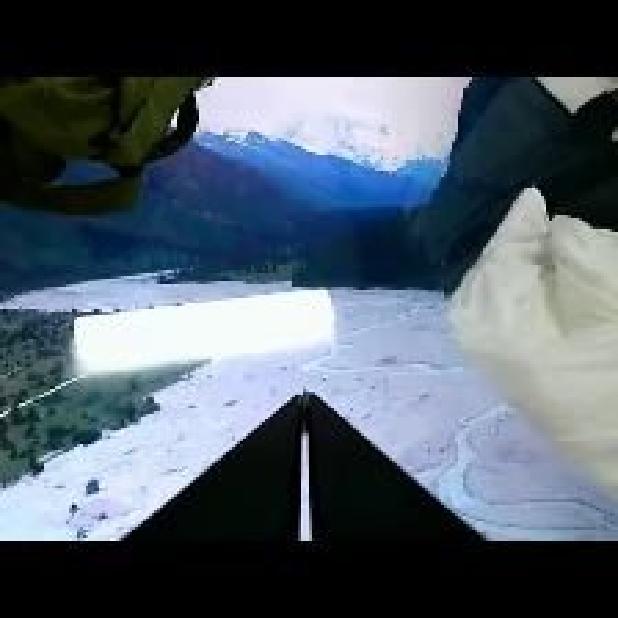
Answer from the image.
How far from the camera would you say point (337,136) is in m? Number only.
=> 0.77
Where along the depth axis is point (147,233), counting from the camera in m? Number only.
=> 0.64
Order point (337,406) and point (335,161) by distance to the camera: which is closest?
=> point (337,406)
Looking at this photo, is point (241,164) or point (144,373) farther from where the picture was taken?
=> point (241,164)
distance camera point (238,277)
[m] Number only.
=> 0.65
